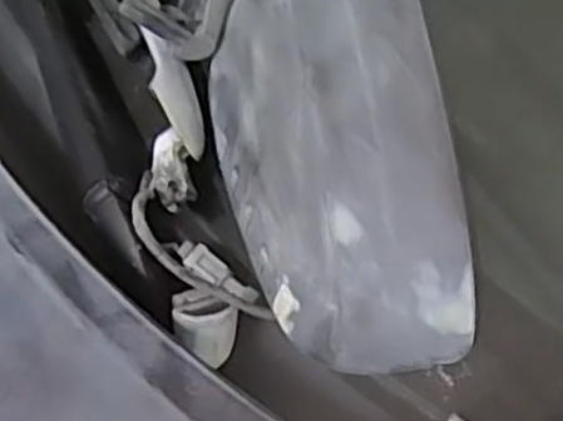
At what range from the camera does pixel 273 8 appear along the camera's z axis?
460 millimetres

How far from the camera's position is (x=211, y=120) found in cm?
50.7

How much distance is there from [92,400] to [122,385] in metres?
0.016

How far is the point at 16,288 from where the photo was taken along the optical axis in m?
0.440

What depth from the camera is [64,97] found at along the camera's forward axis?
1.738 feet

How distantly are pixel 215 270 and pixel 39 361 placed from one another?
0.102 meters

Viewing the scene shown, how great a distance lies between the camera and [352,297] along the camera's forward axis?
1.328ft

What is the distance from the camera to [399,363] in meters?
0.417

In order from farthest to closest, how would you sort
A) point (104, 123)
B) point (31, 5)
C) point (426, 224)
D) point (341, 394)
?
point (31, 5) > point (104, 123) > point (341, 394) > point (426, 224)

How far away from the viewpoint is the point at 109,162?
0.491 metres

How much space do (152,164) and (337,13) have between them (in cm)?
13.6

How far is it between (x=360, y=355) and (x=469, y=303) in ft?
0.197

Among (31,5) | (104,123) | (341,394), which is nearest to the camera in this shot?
(341,394)

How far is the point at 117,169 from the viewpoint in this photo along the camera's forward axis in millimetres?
491

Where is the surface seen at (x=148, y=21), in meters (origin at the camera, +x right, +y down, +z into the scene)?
(-0.075, -0.106, 0.488)

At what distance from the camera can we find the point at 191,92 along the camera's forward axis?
0.511 meters

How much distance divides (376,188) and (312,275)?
52mm

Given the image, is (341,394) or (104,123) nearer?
(341,394)

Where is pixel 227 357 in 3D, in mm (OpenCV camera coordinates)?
(-29, 80, 459)

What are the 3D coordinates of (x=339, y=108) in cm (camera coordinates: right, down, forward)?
(2.9, -5.0, 41.9)

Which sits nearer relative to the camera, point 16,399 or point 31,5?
point 16,399

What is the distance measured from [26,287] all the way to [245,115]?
14.4 centimetres

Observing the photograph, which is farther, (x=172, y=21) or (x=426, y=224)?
(x=172, y=21)
